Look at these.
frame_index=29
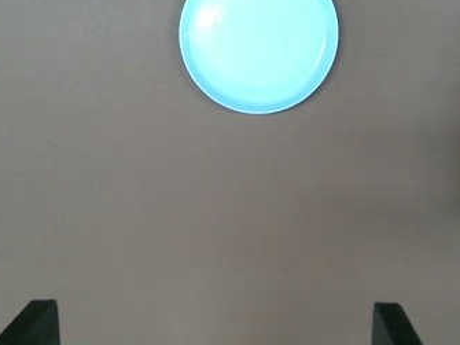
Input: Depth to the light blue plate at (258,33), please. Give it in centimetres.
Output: Approx. 62.2 cm.
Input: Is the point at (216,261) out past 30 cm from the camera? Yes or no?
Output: Yes.
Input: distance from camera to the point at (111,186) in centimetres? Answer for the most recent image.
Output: Approx. 68.1 cm.
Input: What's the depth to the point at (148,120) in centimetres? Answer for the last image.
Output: Approx. 66.0 cm.
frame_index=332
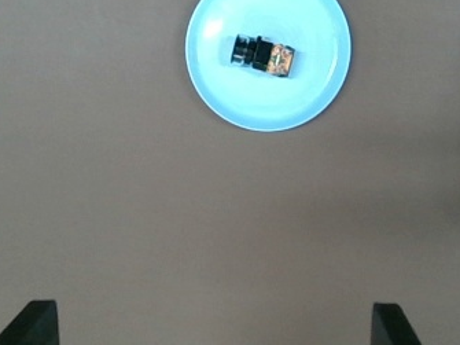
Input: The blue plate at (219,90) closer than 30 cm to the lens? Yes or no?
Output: No.
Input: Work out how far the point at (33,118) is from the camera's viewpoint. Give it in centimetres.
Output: Approx. 64.0 cm.
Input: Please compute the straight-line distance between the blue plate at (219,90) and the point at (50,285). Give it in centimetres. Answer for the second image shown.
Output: Approx. 32.3 cm.
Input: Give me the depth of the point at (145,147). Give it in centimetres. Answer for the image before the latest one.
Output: Approx. 66.7 cm.
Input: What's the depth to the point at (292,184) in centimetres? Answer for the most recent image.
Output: Approx. 63.8 cm.
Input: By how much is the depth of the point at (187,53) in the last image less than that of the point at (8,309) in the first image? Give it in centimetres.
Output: 13.3 cm.
